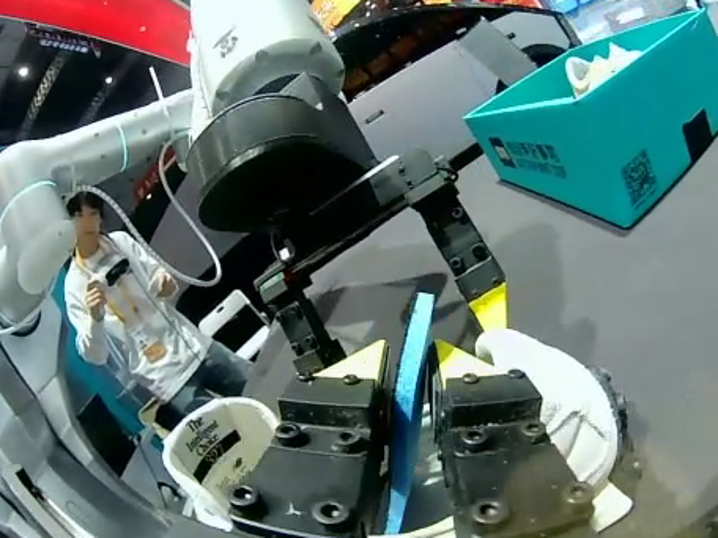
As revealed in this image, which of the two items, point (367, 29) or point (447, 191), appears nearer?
point (447, 191)

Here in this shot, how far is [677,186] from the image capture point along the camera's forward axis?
0.713 feet

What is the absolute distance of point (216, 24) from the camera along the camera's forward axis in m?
0.168

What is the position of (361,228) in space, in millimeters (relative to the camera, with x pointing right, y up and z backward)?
(1, 21, -178)

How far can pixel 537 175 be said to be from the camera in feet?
1.263

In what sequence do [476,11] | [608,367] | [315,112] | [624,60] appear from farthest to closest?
[476,11] > [624,60] > [608,367] > [315,112]

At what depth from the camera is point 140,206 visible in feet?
9.190

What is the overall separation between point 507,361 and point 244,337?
252.6 cm

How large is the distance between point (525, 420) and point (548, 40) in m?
3.055

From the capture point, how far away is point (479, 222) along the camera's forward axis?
0.503 meters

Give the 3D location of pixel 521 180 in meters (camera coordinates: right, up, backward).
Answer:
(0.250, 0.134, -0.458)

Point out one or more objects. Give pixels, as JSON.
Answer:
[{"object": "insole", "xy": [414, 331]}]

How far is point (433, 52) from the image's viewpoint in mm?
2088

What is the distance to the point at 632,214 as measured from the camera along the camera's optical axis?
23.6 cm

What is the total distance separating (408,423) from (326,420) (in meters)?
0.027

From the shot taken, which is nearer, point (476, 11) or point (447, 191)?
point (447, 191)

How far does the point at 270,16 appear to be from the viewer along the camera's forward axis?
6.28 inches

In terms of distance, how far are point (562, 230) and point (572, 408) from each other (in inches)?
11.71
